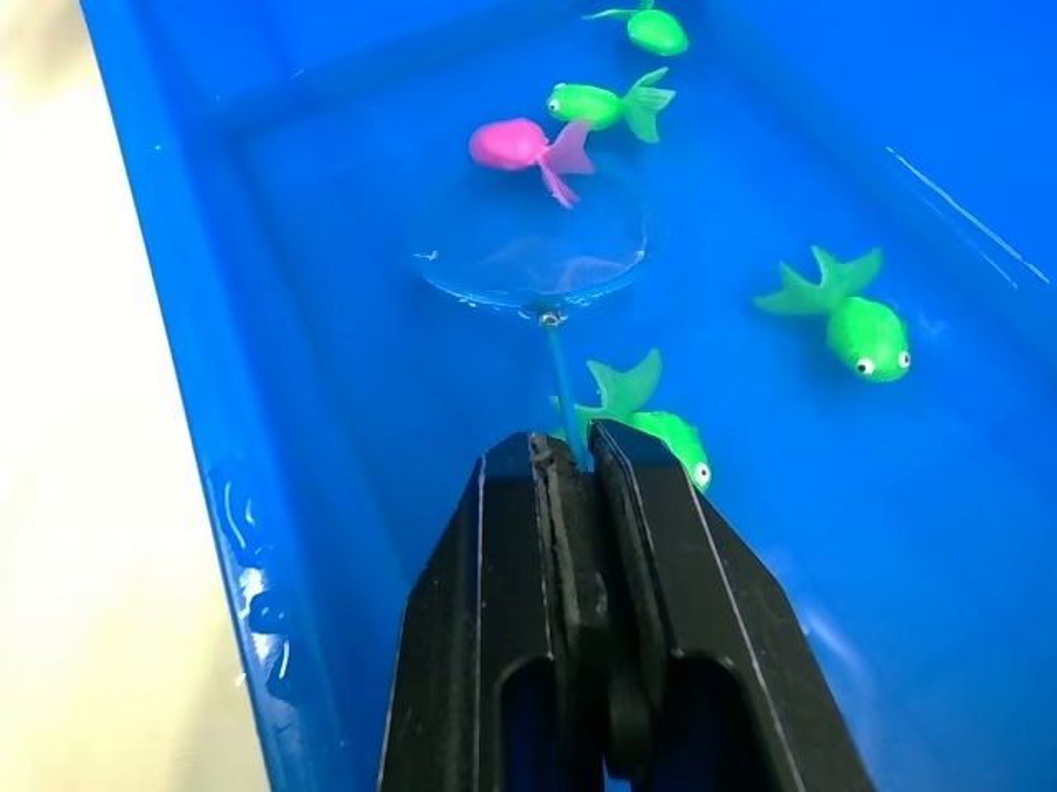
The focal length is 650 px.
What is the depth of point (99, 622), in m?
0.151
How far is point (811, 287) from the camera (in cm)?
16.2
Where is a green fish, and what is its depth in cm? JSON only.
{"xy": [864, 330], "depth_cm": 14.7}
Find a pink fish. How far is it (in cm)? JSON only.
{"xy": [504, 144], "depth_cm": 17.6}
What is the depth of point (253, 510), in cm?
8.8
